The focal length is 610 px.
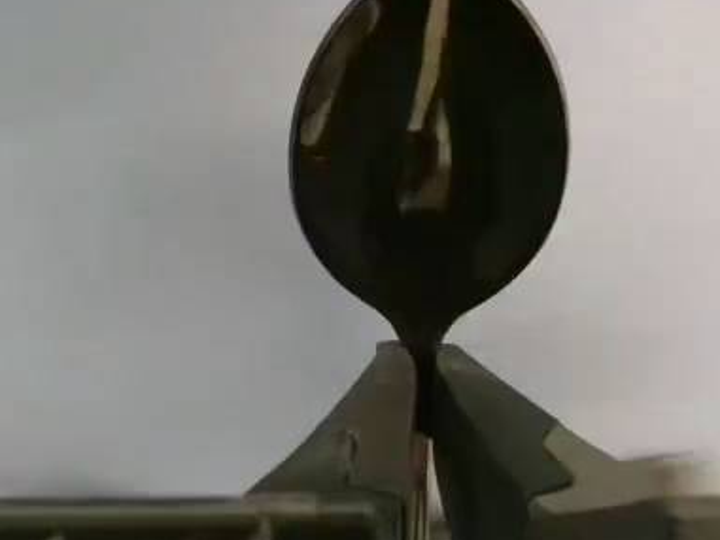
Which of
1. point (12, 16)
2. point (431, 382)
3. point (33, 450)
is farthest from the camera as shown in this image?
point (33, 450)

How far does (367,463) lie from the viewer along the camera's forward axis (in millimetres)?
64

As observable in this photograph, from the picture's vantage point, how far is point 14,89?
4.64 inches

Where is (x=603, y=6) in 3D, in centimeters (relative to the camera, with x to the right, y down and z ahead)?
(4.9, -5.3, 12.0)

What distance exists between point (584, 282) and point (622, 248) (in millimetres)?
11

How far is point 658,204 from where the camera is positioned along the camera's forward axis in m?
0.130

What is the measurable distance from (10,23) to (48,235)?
1.61 inches

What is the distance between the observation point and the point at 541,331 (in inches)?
5.33

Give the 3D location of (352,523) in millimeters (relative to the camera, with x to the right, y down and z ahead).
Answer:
(0, 15, 35)

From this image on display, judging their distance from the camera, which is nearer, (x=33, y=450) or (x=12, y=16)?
(x=12, y=16)

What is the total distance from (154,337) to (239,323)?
0.060 ft

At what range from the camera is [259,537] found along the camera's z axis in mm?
35

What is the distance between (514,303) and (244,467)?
0.071m

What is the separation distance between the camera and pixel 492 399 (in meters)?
0.081

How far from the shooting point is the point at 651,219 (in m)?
0.131

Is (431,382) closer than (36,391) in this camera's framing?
Yes

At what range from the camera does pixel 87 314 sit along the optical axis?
129 mm

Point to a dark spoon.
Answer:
[429, 142]
